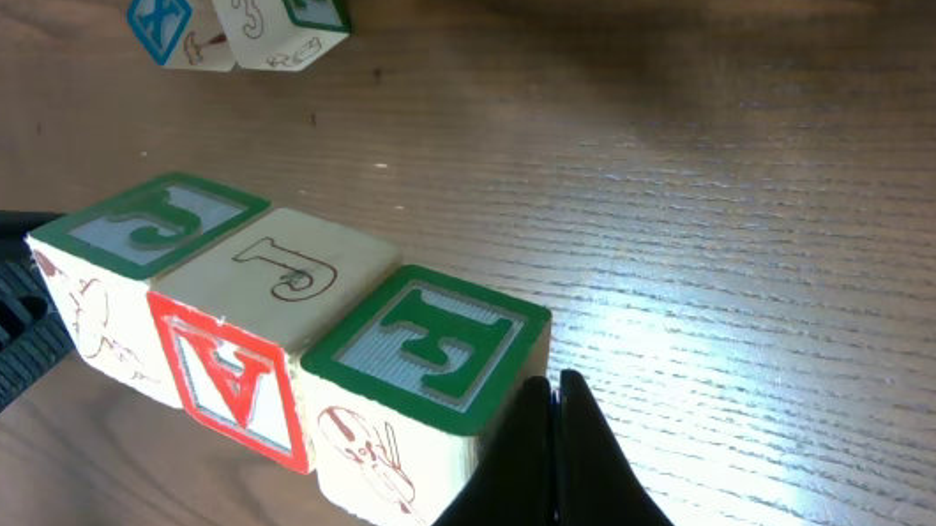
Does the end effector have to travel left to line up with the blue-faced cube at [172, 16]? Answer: Yes.
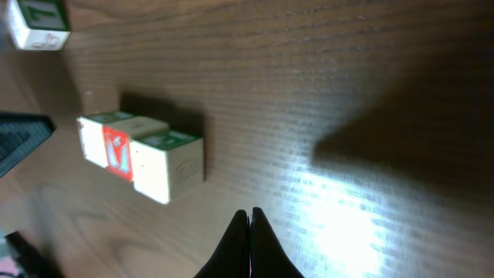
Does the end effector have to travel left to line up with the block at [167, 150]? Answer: Yes.
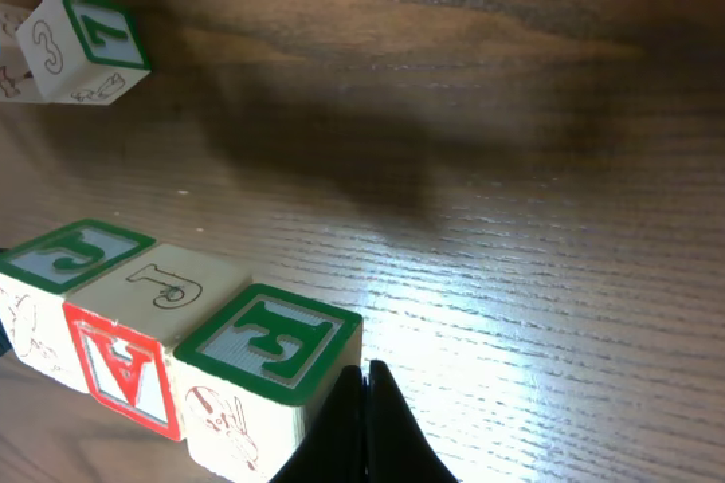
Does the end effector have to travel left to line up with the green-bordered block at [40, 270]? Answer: Yes.
